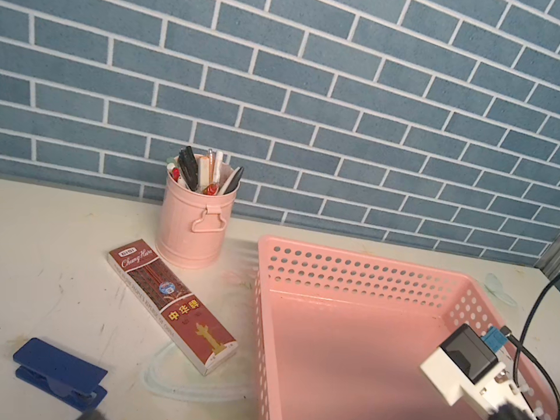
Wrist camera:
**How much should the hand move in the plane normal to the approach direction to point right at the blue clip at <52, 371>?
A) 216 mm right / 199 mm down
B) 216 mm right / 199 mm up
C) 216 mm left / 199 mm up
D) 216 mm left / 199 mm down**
D

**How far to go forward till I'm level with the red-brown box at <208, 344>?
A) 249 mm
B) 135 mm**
A

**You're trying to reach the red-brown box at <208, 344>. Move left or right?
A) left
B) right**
A

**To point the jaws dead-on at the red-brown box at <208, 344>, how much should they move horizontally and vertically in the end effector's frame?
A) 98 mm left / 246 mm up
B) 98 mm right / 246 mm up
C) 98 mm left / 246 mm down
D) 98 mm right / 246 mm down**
C

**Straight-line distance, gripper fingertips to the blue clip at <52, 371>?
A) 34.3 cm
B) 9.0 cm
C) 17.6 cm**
A

